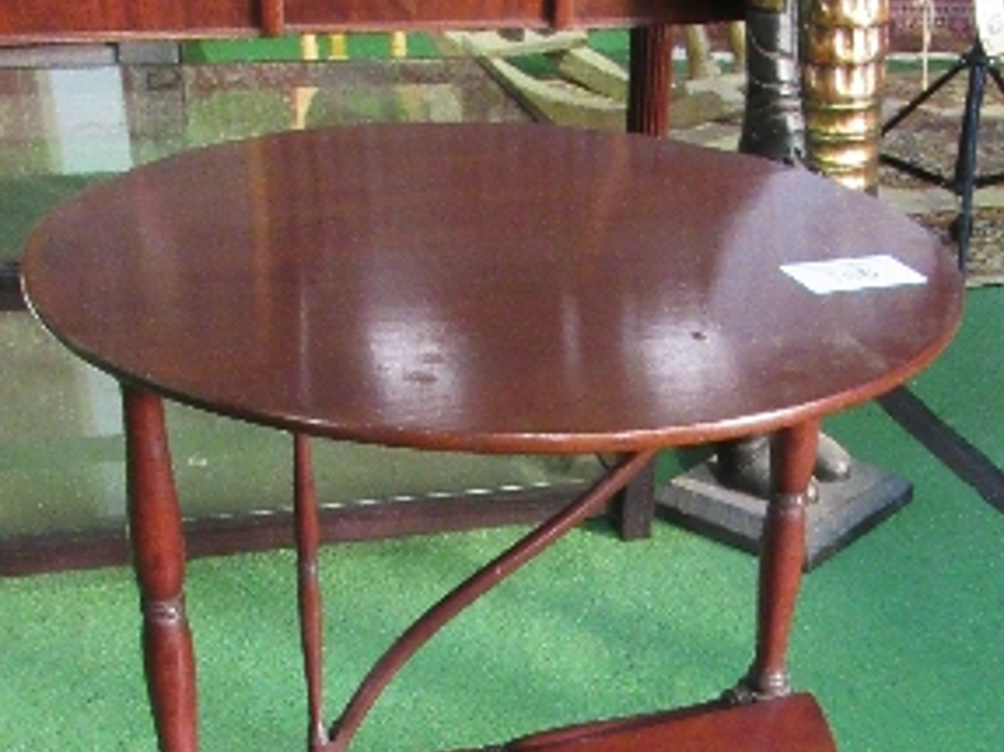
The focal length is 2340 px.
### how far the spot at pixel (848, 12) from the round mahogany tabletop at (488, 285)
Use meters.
~0.88m.

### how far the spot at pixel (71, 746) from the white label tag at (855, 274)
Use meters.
~0.88m.

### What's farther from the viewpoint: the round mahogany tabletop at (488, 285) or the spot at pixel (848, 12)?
The spot at pixel (848, 12).

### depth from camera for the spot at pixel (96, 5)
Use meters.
~1.68m.

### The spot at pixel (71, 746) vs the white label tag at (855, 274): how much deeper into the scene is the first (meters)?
~0.63m.

